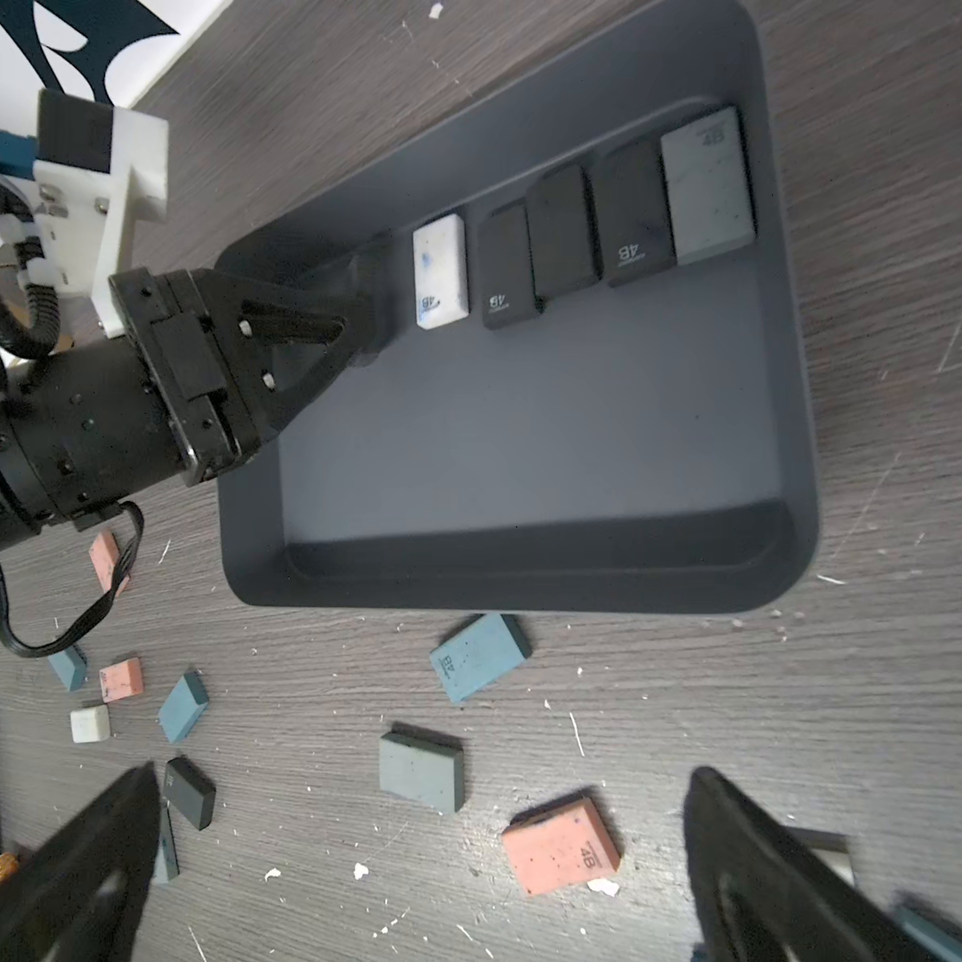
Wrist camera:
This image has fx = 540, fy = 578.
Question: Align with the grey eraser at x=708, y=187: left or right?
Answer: I'd say right.

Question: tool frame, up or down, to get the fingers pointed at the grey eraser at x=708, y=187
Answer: The gripper should go up.

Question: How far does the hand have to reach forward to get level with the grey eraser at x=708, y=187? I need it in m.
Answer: 0.158 metres ahead.

